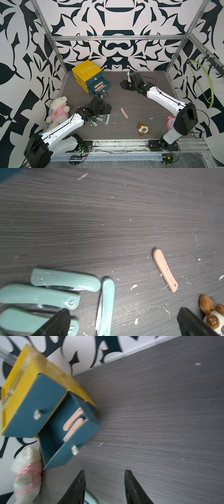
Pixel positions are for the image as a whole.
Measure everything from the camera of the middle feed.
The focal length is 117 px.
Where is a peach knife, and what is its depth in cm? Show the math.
Location: (165, 270)
Edge pixels: (153, 248), (175, 291)
Size in the image = sqrt((175 - 153)^2 + (291 - 248)^2) = 48 px
Real size: about 10.3 cm
Distance = focal length * real size / size in the image = 117 * 10.3 / 48 = 25.1 cm
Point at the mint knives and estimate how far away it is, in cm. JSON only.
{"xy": [63, 281], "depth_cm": 17.4}
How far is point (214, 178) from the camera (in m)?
0.406
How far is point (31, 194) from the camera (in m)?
0.175
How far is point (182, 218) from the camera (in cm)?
31.3
